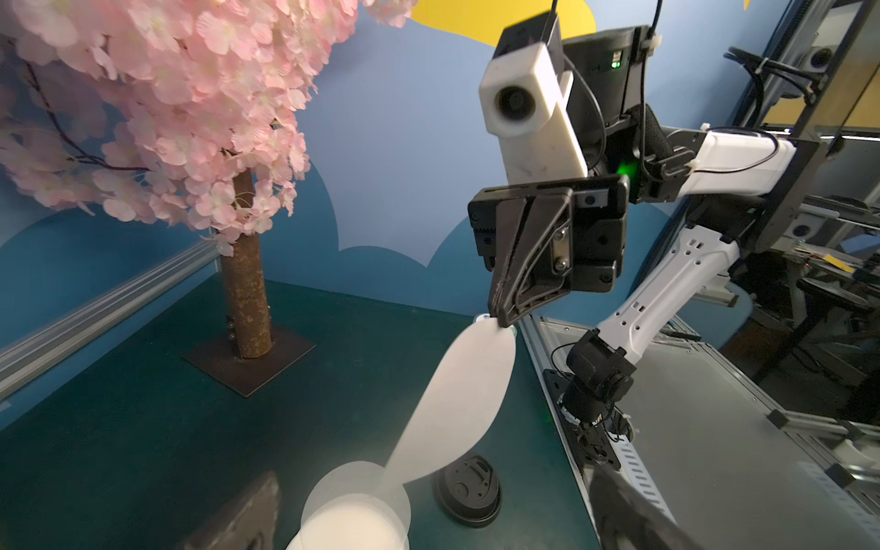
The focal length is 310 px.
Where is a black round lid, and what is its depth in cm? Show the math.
Location: (465, 482)
Edges: (442, 508), (497, 479)
Span in the image = sqrt((497 - 442)^2 + (508 - 479)^2) = 62 px
Physical span ≈ 7.6 cm
Distance from the camera = focal length * physical span / span in the image = 310 * 7.6 / 62 = 38.0 cm
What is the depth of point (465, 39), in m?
0.535
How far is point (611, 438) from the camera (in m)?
0.495
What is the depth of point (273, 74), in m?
0.279
